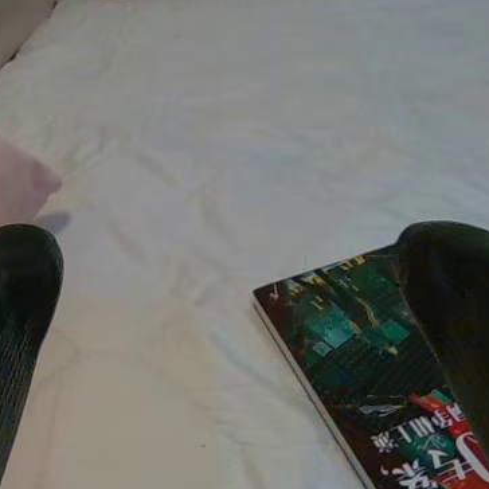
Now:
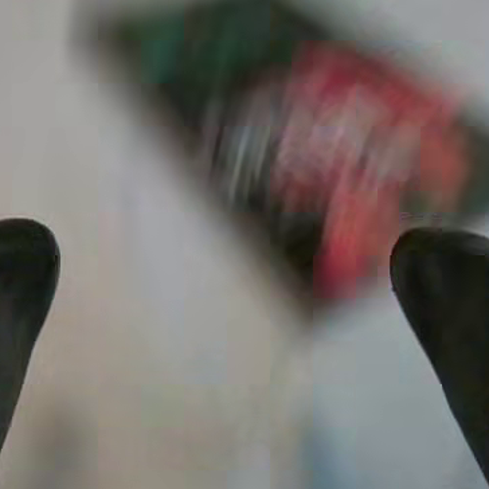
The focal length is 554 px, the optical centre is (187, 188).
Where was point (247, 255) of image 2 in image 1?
out of view
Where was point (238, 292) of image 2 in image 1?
out of view
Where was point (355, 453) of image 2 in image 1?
out of view
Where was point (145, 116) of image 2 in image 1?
[323, 401]
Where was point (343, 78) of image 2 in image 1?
out of view
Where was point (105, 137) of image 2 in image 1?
[289, 421]
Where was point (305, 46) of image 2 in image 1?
hidden
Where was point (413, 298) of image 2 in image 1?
on the gripper
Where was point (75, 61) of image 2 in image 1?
[263, 334]
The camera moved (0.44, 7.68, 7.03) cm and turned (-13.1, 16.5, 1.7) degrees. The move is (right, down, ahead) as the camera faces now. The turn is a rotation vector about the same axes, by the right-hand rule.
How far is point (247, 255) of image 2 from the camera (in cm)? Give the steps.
Match in image 1: out of view, so can't triangulate
Depth by eye ≈ 21.4 cm
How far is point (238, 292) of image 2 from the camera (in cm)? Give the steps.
Match in image 1: out of view, so can't triangulate
Depth by eye ≈ 20.6 cm
